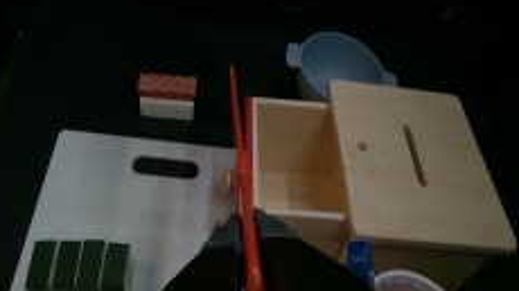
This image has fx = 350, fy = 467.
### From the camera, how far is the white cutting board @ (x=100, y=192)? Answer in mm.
401 mm, roughly.

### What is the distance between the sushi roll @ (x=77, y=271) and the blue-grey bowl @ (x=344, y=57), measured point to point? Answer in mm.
Around 406 mm.

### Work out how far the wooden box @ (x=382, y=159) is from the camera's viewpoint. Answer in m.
Depth: 0.312 m.

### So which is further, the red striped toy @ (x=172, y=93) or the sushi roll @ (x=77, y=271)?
The red striped toy is the more distant one.

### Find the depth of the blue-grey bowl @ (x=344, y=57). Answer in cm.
The depth is 50.6 cm.

